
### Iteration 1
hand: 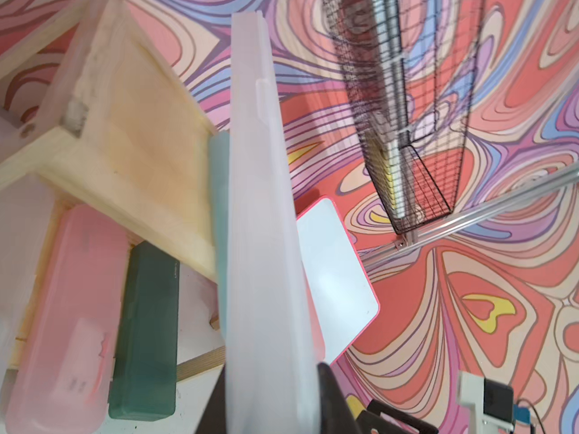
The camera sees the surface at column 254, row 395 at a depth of 7 cm.

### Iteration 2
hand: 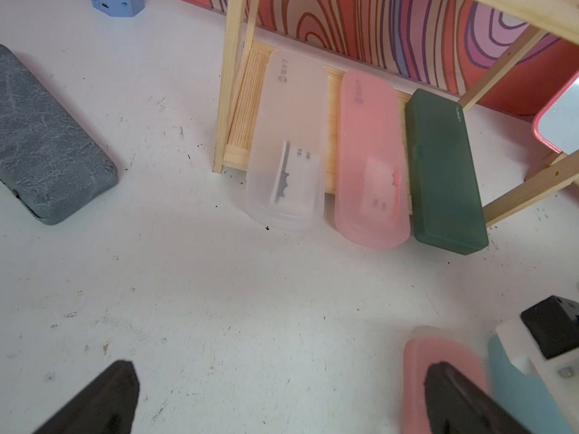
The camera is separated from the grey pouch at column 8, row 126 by 23 cm.
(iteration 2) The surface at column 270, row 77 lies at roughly 33 cm from the camera.

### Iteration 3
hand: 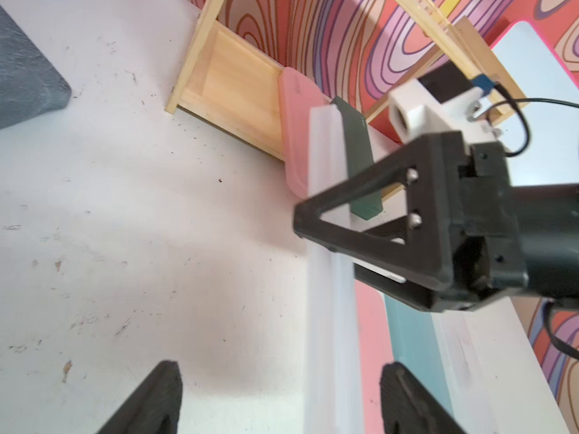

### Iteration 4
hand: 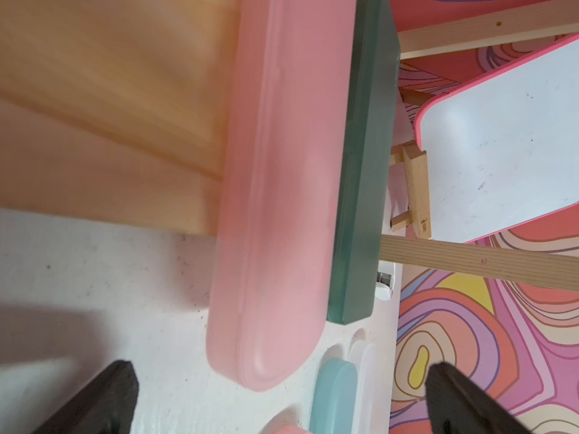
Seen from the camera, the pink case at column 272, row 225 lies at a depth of 11 cm.
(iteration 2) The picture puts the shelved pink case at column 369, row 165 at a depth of 32 cm.
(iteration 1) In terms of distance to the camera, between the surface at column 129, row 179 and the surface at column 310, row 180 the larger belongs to the surface at column 310, row 180.
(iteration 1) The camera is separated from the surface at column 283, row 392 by 7 cm.
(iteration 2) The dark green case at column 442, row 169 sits 33 cm from the camera.
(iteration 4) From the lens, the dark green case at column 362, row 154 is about 18 cm away.
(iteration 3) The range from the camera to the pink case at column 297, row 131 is 37 cm.
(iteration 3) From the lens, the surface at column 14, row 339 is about 17 cm away.
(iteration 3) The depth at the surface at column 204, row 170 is 31 cm.
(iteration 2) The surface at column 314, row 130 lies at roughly 32 cm from the camera.
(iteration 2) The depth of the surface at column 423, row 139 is 35 cm.
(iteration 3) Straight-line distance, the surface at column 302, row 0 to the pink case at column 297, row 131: 26 cm.
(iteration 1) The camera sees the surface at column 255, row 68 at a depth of 14 cm.
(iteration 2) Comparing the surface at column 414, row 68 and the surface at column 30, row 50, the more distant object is the surface at column 414, row 68.
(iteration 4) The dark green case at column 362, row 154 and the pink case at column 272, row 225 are 9 cm apart.
